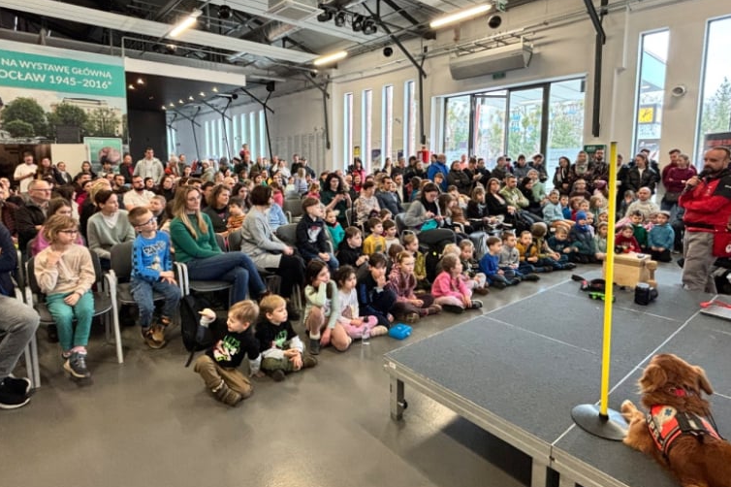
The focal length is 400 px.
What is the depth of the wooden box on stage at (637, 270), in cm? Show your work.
Edge pixels: (613, 267), (657, 267)
Physical size ≈ 33.0 cm
Size in pixels = 657 - 613 = 44 px
Depth = focal length × physical size / size in pixels = 400 × 33.0 / 44 = 300.0 cm
